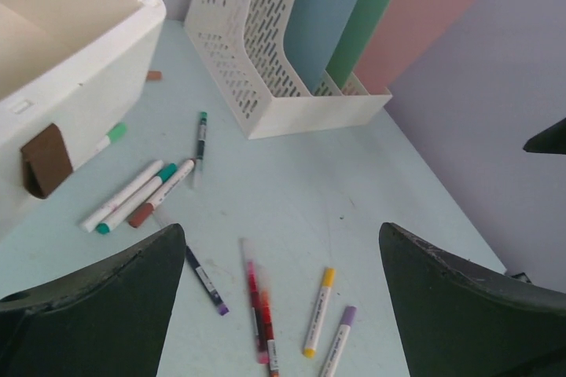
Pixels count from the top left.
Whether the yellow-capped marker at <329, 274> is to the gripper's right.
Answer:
yes
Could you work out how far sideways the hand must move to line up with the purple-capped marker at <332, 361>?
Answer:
right: 5.8 cm
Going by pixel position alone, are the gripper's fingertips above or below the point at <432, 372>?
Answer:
above
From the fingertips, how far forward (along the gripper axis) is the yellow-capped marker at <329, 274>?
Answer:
~12.1 cm
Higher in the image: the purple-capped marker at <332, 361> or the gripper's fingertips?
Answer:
the gripper's fingertips
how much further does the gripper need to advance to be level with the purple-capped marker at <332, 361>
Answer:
~1.3 cm
